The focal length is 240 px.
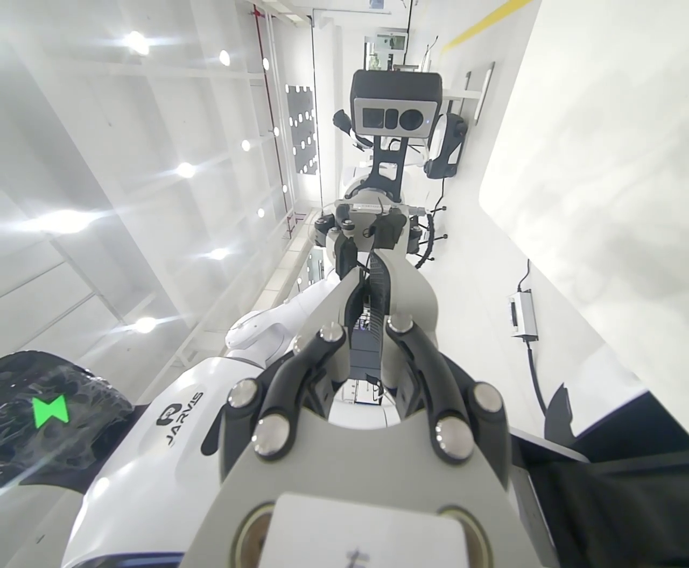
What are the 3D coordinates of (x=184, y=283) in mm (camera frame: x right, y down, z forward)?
(-3951, 394, 5228)

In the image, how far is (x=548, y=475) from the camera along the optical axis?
1.869 ft

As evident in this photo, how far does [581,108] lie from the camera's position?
0.332 metres

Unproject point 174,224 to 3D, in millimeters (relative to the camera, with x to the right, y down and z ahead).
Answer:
(-3963, -856, 4982)

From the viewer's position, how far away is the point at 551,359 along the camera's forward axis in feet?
3.890

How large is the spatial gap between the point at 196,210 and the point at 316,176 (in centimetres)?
389.6

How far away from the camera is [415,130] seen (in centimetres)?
18.9

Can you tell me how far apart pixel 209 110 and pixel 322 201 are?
380.5 centimetres

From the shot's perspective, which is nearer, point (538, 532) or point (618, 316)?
point (618, 316)

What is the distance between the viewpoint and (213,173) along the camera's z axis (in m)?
5.679

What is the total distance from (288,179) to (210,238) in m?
3.497

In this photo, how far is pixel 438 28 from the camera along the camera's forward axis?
3.987 metres

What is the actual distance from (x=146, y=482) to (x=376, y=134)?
49.3cm

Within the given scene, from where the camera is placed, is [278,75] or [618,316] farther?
[278,75]

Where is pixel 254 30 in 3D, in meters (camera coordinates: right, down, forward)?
(-2.998, -6.366, 6.491)

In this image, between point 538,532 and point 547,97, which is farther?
point 538,532

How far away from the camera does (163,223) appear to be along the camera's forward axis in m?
4.785

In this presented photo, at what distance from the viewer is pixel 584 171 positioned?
0.317 metres

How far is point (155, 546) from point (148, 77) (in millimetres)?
6658

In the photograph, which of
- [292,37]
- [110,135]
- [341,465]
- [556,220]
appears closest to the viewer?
[341,465]

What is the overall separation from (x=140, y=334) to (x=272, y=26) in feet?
27.120

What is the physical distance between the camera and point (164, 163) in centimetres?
473.0

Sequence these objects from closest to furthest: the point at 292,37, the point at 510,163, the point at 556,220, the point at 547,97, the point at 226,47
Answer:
the point at 556,220, the point at 547,97, the point at 510,163, the point at 226,47, the point at 292,37
